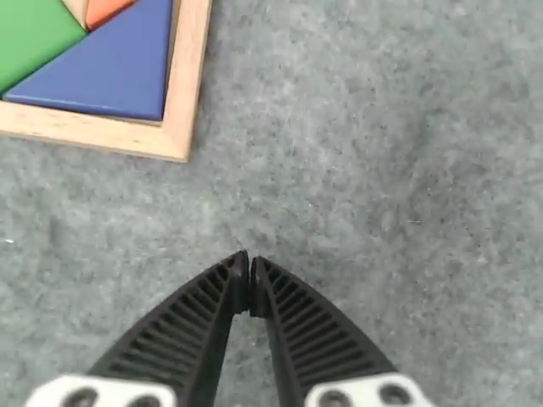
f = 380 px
Comparing the surface at (x=471, y=42) and the surface at (x=58, y=148), the smaller distance from the camera belongs to the surface at (x=58, y=148).
